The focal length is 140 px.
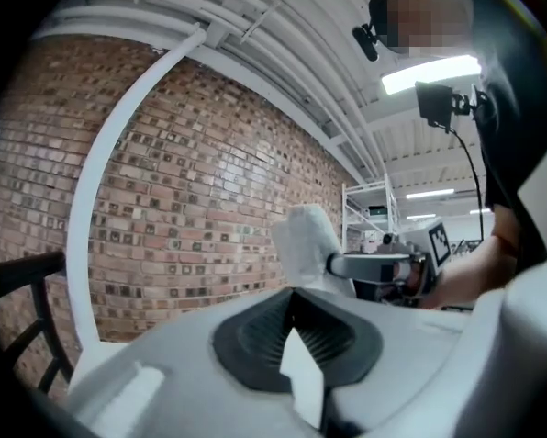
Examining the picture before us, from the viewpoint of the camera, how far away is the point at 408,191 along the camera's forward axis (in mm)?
2687

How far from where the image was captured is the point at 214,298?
684mm

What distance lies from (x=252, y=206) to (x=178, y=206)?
1.483ft

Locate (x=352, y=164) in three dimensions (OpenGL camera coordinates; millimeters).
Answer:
(1700, 1186, -2593)

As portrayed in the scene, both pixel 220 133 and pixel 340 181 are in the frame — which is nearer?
pixel 220 133

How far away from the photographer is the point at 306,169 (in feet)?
4.58

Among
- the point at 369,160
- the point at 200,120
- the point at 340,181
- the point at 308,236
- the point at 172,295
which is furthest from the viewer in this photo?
the point at 369,160

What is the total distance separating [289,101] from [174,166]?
1.52 metres

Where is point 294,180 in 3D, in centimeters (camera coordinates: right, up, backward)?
(18.9, 36.0, -124.4)

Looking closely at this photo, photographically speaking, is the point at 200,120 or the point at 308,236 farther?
the point at 200,120

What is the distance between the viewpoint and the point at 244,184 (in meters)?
0.90

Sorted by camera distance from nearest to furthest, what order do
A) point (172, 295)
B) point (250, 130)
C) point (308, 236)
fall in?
point (308, 236) → point (172, 295) → point (250, 130)

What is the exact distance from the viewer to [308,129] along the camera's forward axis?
1553 millimetres

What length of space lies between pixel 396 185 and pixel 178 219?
453.2 cm

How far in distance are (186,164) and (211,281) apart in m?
0.65

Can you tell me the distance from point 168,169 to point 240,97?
0.85 metres

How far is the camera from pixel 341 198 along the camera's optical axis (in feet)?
6.36

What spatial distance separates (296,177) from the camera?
127.0 centimetres

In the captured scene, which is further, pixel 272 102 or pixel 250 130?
pixel 272 102

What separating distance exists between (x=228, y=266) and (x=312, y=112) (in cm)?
231.4

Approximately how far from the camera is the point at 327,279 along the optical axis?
143 millimetres

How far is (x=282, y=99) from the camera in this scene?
4.172 ft

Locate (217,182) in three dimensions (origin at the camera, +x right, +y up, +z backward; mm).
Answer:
(-335, 217, -778)
